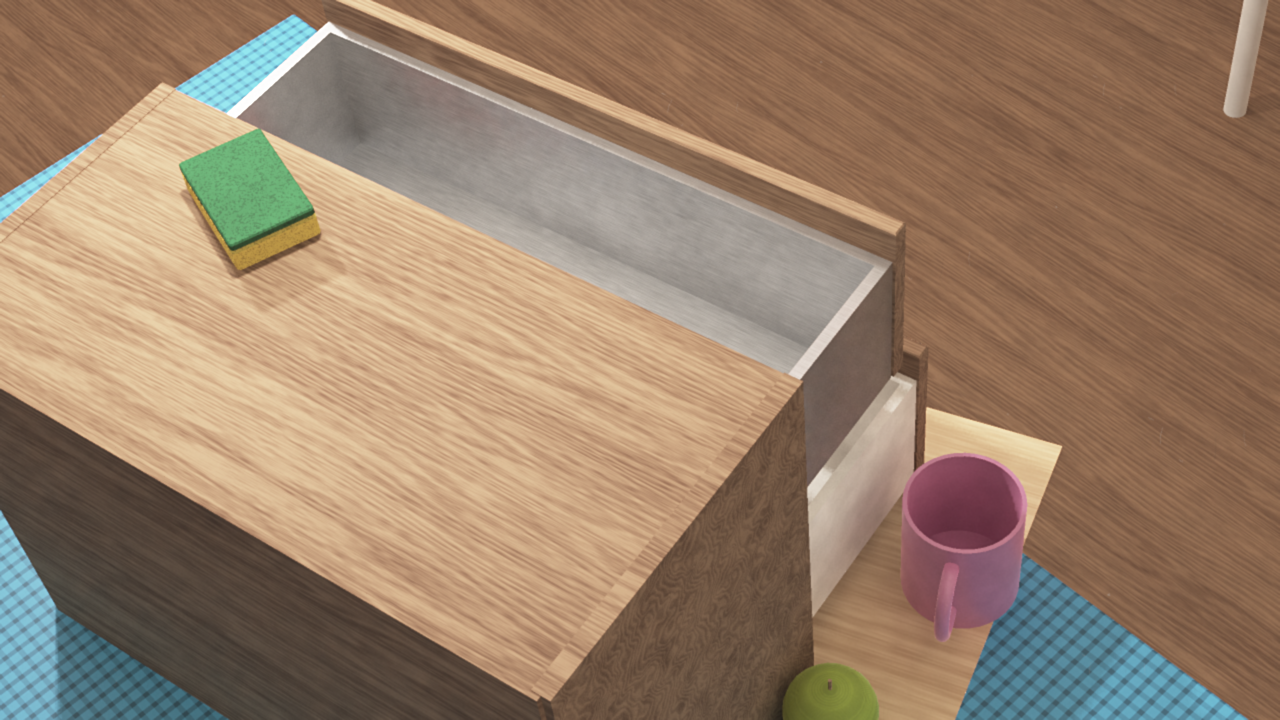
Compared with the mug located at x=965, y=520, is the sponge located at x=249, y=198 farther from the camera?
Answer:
No.
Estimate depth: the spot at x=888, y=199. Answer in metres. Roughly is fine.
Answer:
2.5 metres.
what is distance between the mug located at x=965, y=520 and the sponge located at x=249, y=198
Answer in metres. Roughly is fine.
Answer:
0.6 metres.
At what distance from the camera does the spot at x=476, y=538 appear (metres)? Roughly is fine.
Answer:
1.1 metres.
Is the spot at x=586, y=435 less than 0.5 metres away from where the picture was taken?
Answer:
No.
